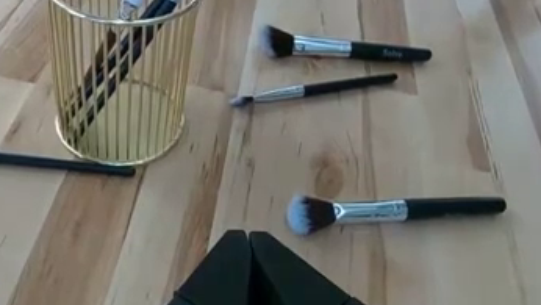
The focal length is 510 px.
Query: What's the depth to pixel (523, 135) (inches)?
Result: Pixel (523, 135) sits 15.2 inches from the camera.
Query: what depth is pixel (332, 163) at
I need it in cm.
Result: The camera is separated from pixel (332, 163) by 32.5 centimetres.
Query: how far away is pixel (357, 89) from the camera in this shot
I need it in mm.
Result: Pixel (357, 89) lies at roughly 380 millimetres from the camera.
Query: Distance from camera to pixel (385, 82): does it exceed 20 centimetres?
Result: Yep.
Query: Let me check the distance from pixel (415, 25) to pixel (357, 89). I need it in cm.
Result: The distance separating pixel (415, 25) and pixel (357, 89) is roughly 11.4 centimetres.
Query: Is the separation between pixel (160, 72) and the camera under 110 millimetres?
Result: Nope.
